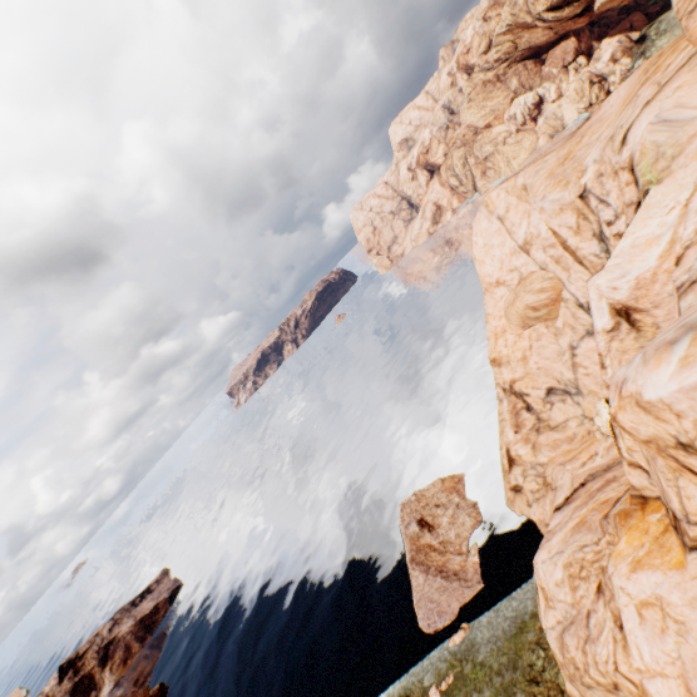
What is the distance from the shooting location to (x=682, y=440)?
7.49m

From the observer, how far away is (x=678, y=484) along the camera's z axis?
11.9 meters

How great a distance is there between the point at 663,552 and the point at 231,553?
78315mm

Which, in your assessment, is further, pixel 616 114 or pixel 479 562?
pixel 479 562

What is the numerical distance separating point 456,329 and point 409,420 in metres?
19.4

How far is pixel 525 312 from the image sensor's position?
2867 cm

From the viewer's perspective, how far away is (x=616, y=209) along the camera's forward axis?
56.8ft

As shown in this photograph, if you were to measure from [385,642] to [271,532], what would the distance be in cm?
3928

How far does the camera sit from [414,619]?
34.1 m

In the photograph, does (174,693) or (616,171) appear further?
(174,693)

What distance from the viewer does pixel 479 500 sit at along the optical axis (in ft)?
123

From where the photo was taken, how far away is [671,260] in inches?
475

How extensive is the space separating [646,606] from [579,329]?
16538mm

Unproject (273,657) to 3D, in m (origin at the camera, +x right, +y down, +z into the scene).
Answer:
(-8.00, 33.62, 45.58)

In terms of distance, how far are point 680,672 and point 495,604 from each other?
60.6 ft

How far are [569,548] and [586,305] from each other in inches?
543

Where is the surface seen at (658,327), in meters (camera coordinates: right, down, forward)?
(9.73, -0.67, 12.25)

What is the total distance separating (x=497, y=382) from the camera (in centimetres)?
3599

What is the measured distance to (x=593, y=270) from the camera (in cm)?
2139

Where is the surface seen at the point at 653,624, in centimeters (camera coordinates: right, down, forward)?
(1036, 930, 1368)

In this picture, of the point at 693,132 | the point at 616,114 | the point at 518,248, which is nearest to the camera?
the point at 693,132

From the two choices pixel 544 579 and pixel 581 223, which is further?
pixel 544 579

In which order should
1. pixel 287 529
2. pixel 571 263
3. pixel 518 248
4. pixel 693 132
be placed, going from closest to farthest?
pixel 693 132
pixel 571 263
pixel 518 248
pixel 287 529
